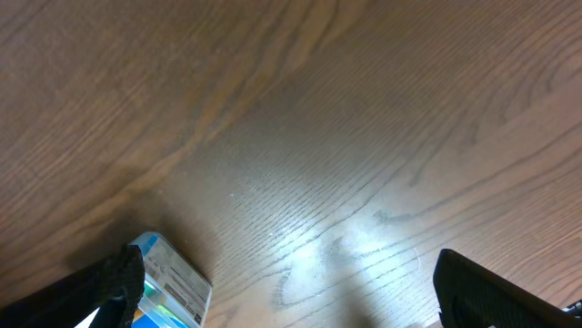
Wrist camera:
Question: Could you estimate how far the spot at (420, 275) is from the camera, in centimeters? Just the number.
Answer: 36.2

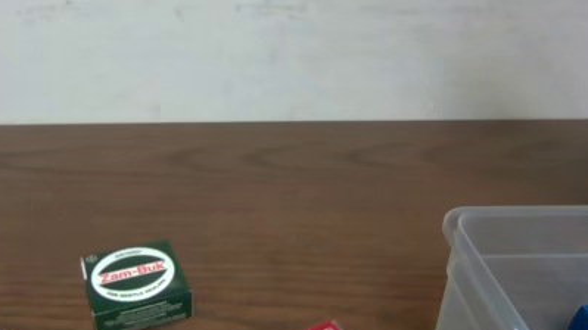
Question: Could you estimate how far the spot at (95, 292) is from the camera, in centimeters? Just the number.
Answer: 29.6

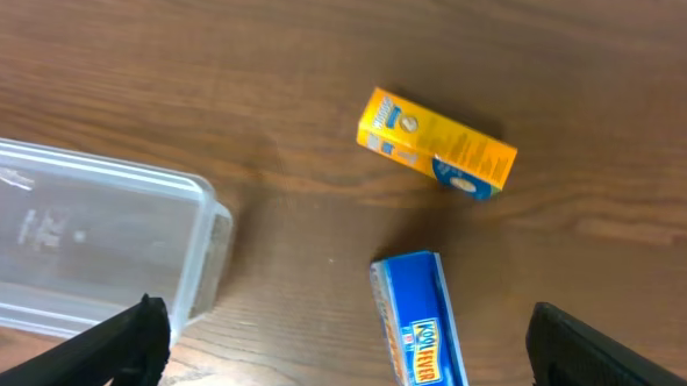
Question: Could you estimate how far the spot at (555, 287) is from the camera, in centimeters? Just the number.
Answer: 36.6

